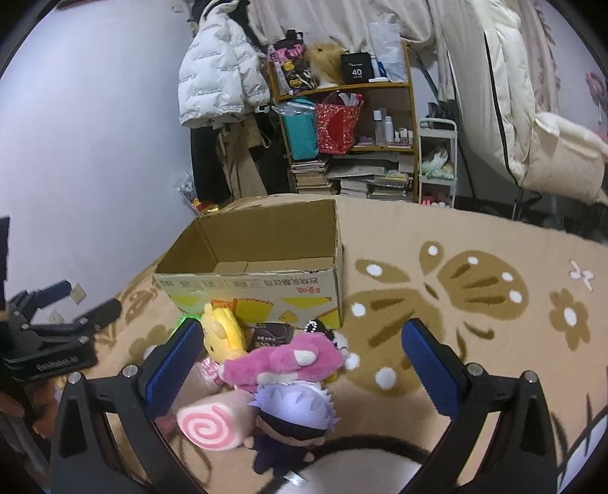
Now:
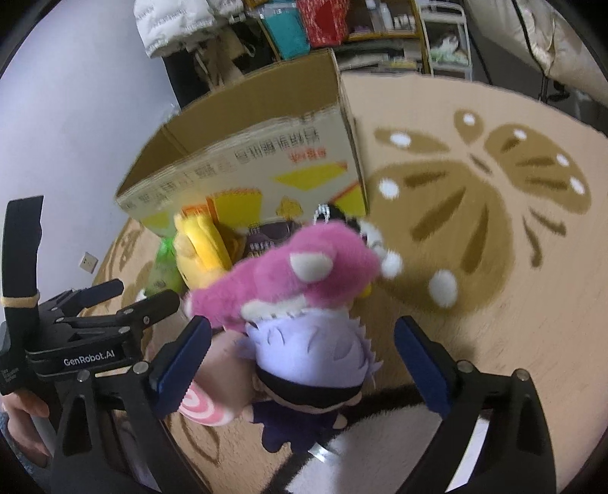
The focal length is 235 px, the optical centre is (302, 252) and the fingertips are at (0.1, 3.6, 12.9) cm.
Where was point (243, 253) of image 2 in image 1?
[251, 339]
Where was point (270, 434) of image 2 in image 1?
[261, 459]
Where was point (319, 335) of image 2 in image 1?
[303, 395]
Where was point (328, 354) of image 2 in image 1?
[307, 406]
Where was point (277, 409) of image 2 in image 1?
[268, 442]
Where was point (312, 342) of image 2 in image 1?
[298, 399]
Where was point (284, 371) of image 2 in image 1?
[280, 414]
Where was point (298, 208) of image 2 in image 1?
[295, 318]
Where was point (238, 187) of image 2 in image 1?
[259, 298]
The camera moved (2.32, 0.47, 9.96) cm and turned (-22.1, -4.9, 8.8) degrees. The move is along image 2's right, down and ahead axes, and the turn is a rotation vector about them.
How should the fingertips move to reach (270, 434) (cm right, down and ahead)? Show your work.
Match in image 1: (261, 459)
Lens distortion: too large to triangulate
Depth by eye ≈ 12.2 cm
Right of the camera ≈ -2.2 cm
Down from the camera ≈ 12.2 cm
Offset = (right, down, depth) - fingertips = (-2.2, 12.2, 12.2) - (0.1, 3.6, 12.9) = (-2.3, 8.6, -0.7) cm
Between the fingers? no
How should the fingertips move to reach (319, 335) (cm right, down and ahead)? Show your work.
Match in image 1: (303, 395)
Lens distortion: too large to triangulate
Depth by eye ≈ 11.8 cm
Right of the camera = (x - centre x) * depth / focal length = (319 - 302) * 11.8 / 235 = 0.9 cm
Down from the camera = (y - centre y) * depth / focal length = (335 - 252) * 11.8 / 235 = 4.2 cm
Offset = (right, down, depth) - fingertips = (0.9, 4.2, 11.8) - (0.1, 3.6, 12.9) = (0.8, 0.6, -1.1) cm
Between the fingers? yes
